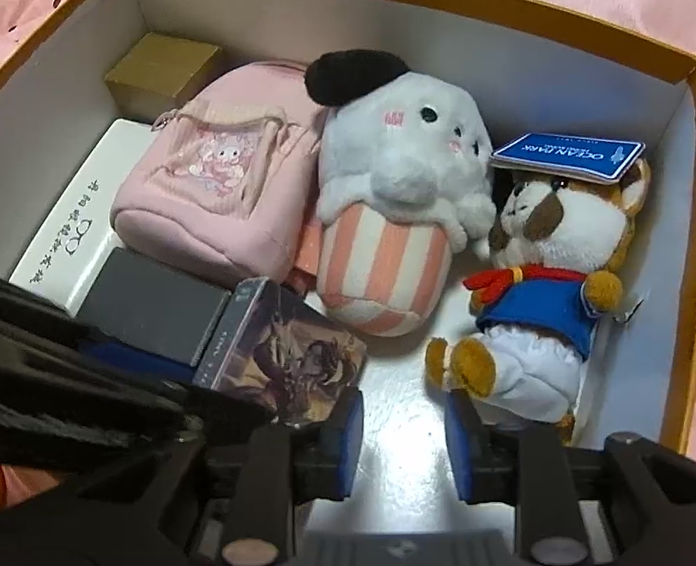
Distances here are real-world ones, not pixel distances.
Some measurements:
Measured point to point, point column 645, row 116 and point column 158, row 126 are 236 mm apart.
The camera sees point column 200, row 426 at a depth of 149 mm.
The real-world distance between point column 602, row 181 and point column 202, row 33 is approximately 223 mm.
From where the picture was taken, point column 306, row 451 is about 95 mm away.
From the lens, point column 202, row 33 is about 264 mm away.
